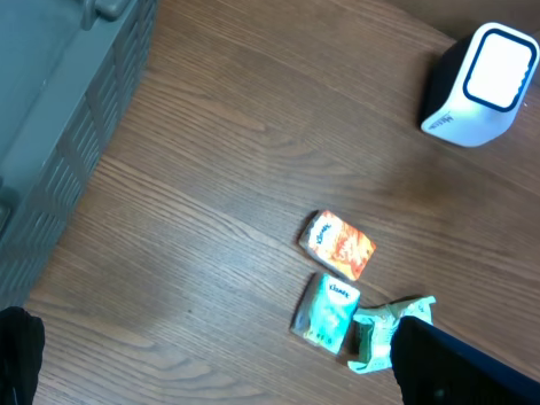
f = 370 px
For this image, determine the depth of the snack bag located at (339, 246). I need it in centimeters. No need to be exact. roughly 42 cm
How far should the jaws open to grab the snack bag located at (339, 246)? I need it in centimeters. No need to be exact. roughly 5 cm
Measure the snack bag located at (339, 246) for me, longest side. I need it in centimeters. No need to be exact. roughly 8 cm
